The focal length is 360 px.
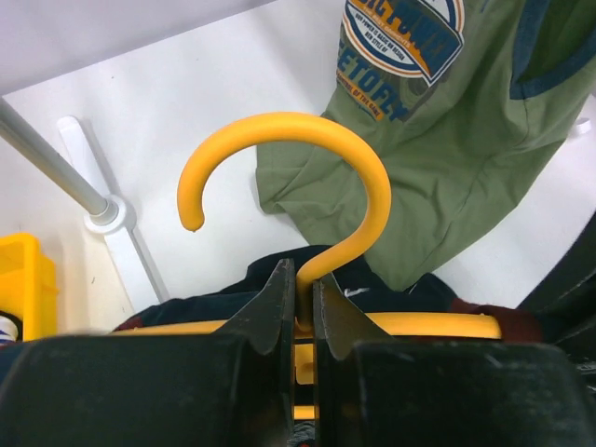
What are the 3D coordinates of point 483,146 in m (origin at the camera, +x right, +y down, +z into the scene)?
(0.221, -0.095, 0.442)

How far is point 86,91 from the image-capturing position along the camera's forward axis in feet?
1.92

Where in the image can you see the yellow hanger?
[279,124]

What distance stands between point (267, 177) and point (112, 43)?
385mm

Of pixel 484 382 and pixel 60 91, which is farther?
pixel 60 91

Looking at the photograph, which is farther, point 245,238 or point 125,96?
point 125,96

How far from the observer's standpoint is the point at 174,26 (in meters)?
0.63

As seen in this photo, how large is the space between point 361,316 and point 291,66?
583mm

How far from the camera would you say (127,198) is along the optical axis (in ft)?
1.65

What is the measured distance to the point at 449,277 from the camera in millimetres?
449

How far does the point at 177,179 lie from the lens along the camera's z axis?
20.24 inches

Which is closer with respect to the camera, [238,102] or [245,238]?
[245,238]

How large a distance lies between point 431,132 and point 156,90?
16.87 inches

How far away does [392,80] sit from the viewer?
1.530 feet

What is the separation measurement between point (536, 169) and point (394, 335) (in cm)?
40.7

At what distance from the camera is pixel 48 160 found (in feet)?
1.14

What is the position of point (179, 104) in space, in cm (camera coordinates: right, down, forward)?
(-19.4, -18.8, 56.9)

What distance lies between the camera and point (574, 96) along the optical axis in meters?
0.34
